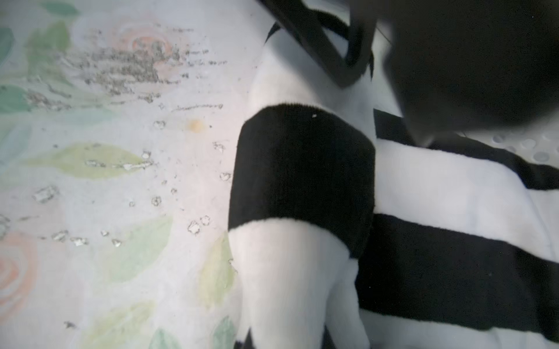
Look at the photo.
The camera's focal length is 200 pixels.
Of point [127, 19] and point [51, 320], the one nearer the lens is point [51, 320].
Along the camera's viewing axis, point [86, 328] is 111 mm out.
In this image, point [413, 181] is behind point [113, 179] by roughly 22 mm.
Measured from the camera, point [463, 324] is 132 mm away.
